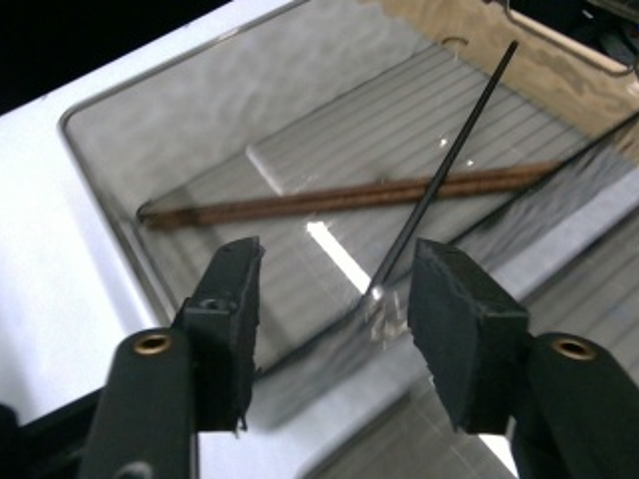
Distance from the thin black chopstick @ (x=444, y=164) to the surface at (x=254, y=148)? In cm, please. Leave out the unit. 11.5
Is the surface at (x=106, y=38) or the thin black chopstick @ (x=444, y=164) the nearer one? thin black chopstick @ (x=444, y=164)
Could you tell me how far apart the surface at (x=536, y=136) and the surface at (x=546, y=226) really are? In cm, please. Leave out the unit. 7.2
